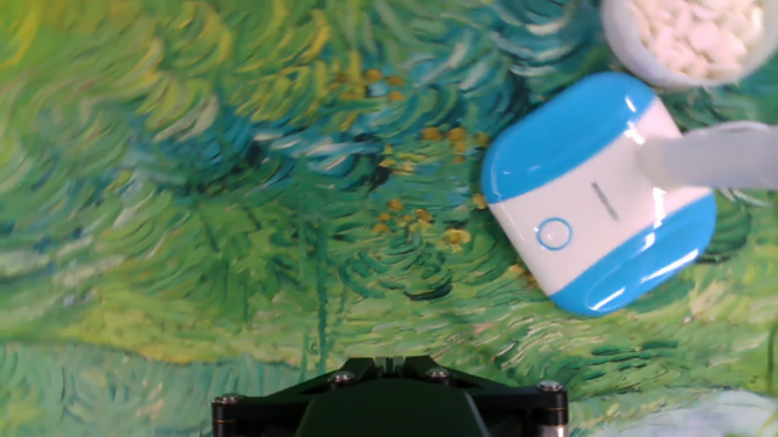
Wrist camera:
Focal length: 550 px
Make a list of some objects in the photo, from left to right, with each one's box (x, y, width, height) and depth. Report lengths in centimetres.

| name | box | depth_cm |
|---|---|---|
| blue and white lamp | [481, 73, 235, 243] | 43.5 |
| white bowl | [602, 0, 176, 90] | 41.6 |

